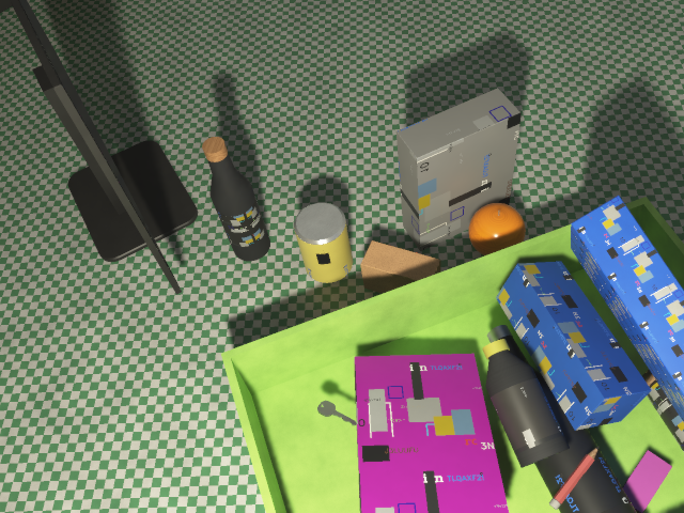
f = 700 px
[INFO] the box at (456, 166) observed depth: 95.1 cm
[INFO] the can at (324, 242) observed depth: 97.3 cm
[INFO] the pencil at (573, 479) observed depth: 78.3 cm
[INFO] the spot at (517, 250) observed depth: 91.4 cm
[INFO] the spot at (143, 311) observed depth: 107.2 cm
